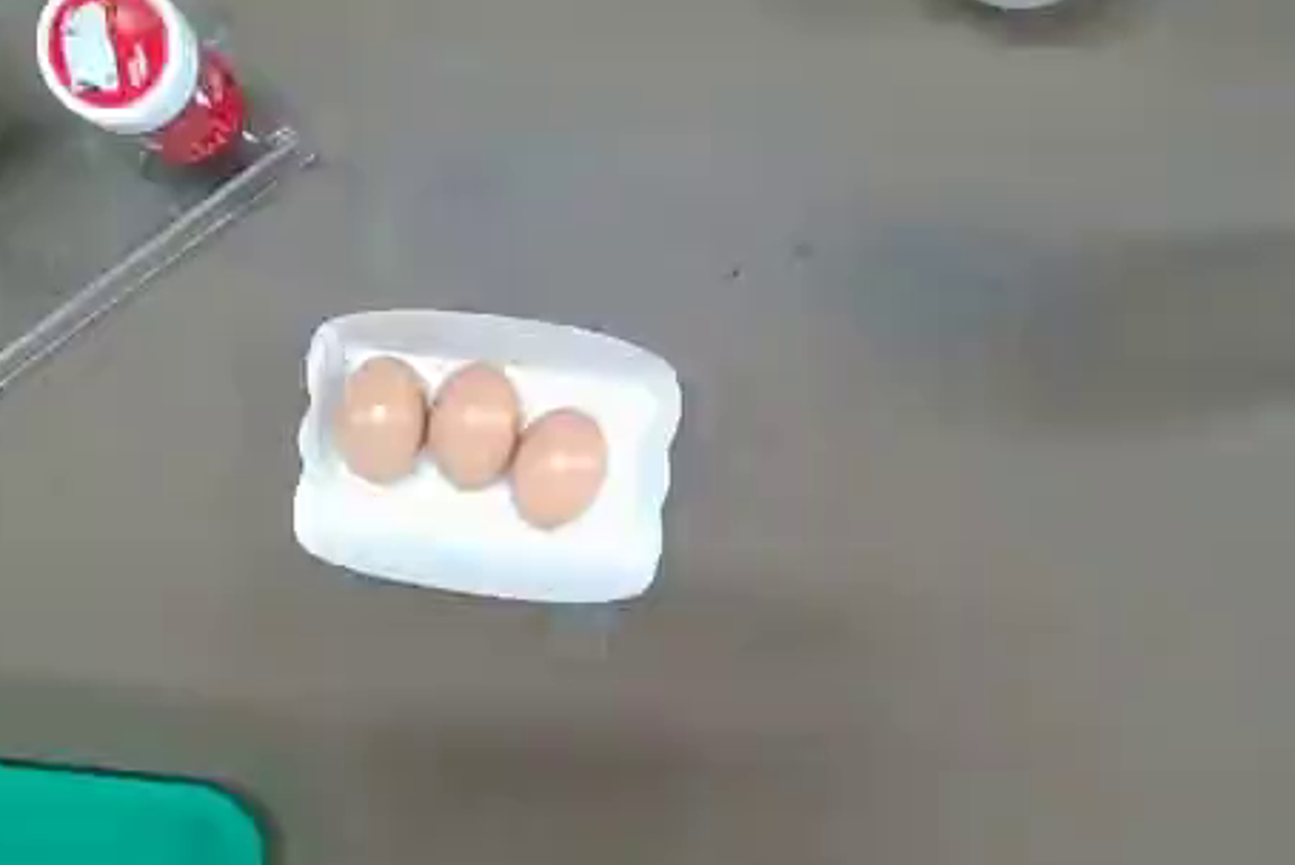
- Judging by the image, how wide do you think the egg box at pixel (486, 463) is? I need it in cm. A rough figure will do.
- 17 centimetres, roughly.
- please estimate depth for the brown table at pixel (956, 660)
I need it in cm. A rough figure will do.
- It's roughly 56 centimetres from the lens.
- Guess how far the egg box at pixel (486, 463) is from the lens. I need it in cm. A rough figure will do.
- Roughly 51 centimetres from the viewpoint.
